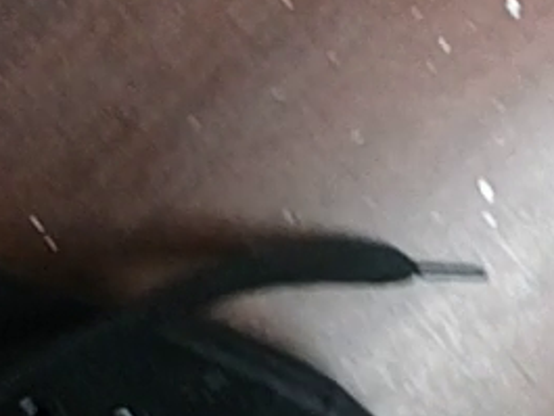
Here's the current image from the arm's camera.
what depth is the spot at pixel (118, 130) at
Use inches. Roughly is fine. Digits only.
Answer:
6
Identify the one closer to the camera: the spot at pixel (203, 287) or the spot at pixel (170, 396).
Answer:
spot at pixel (170, 396)
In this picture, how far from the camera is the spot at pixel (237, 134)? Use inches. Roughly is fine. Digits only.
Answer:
7
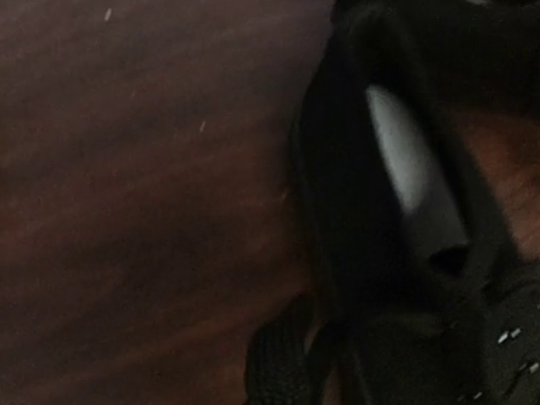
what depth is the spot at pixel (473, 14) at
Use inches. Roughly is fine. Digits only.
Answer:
6
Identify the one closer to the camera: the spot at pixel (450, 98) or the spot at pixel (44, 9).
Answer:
spot at pixel (450, 98)
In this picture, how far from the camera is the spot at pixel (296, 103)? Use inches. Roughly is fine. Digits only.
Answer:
9
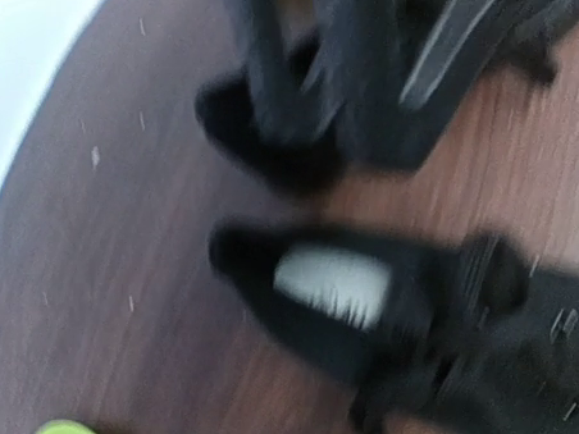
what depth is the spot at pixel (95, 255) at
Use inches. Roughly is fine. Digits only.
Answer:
12
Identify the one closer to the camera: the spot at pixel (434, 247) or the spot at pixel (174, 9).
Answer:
spot at pixel (434, 247)
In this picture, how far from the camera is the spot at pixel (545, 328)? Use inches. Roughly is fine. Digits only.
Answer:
5
